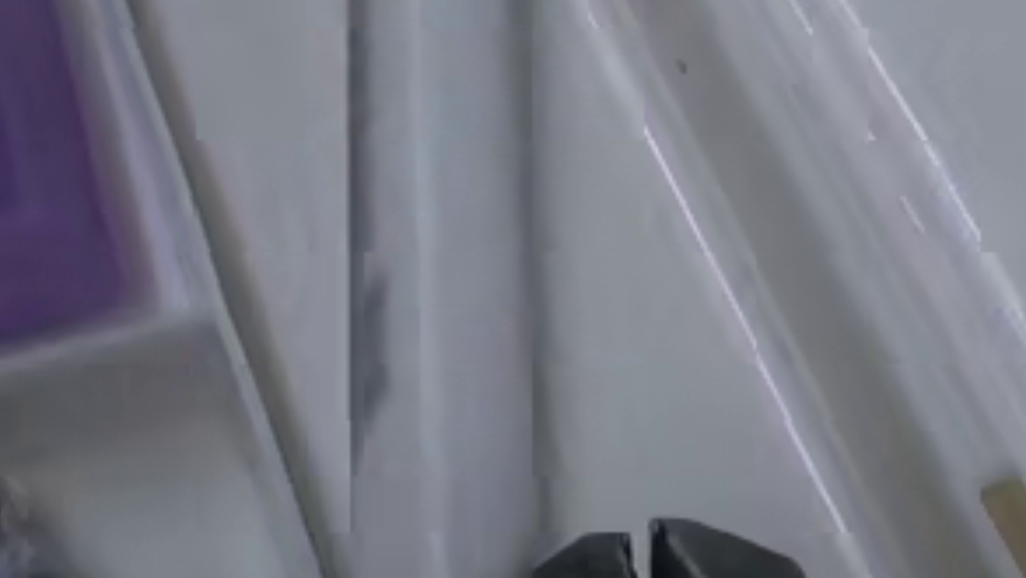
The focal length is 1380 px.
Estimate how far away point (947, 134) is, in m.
0.127
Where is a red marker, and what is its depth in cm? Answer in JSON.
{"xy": [442, 253], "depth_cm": 11.9}
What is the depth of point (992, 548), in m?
0.113
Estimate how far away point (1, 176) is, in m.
0.116
